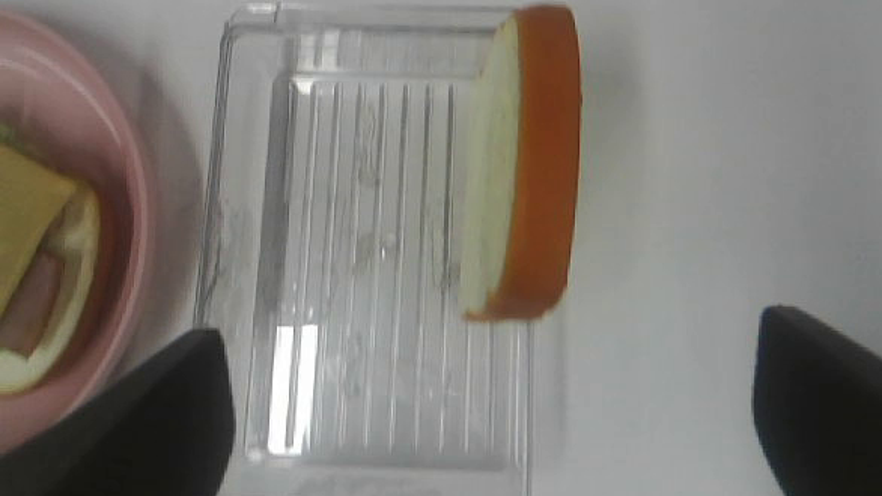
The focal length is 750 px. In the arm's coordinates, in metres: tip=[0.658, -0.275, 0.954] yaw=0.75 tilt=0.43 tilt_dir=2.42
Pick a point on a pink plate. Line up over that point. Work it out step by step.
Pink plate: at (54, 98)
Where the gripper would land: (490, 299)
Error right in the picture ≈ -0.202 m
Error up in the picture ≈ 0.081 m
Picture right, in the arm's axes = (cos(yaw), sin(yaw)) = (cos(0.75), sin(0.75)) = (0.732, 0.682)
Picture up, in the arm's axes = (-sin(yaw), cos(yaw)) = (-0.682, 0.732)
Move = error right × picture right + error up × picture up = -0.202 × (0.732, 0.682) + 0.081 × (-0.682, 0.732) = (-0.203, -0.078) m
Target = tip + move = (0.658, -0.275) + (-0.203, -0.078) = (0.455, -0.353) m
Length of the move = √((-0.203)² + (-0.078)²) = 0.217 m
Already lined up (within 0.02 m)? 0.217 ≥ 0.02, so no
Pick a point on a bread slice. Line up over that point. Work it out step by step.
Bread slice: at (527, 105)
Where the gripper would land: (490, 299)
Error right in the picture ≈ 0.011 m
Error up in the picture ≈ 0.057 m
Picture right, in the arm's axes = (cos(yaw), sin(yaw)) = (cos(0.75), sin(0.75)) = (0.732, 0.682)
Picture up, in the arm's axes = (-sin(yaw), cos(yaw)) = (-0.682, 0.732)
Move = error right × picture right + error up × picture up = 0.011 × (0.732, 0.682) + 0.057 × (-0.682, 0.732) = (-0.031, 0.049) m
Target = tip + move = (0.658, -0.275) + (-0.031, 0.049) = (0.627, -0.226) m
Length of the move = √((-0.031)² + 0.049²) = 0.058 m
Already lined up (within 0.02 m)? 0.058 ≥ 0.02, so no
